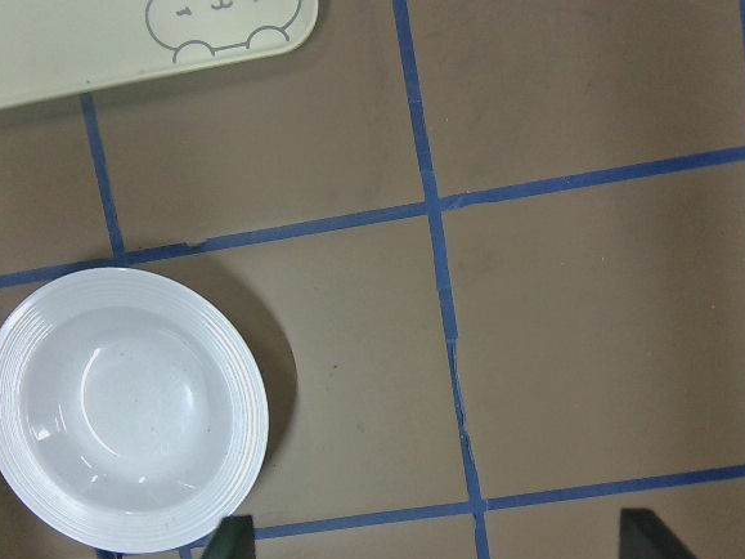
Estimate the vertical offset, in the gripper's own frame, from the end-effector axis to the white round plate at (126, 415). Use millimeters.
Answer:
56 down
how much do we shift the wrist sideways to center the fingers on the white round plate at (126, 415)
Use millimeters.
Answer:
223 left
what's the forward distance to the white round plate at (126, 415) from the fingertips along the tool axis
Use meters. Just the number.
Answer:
0.314
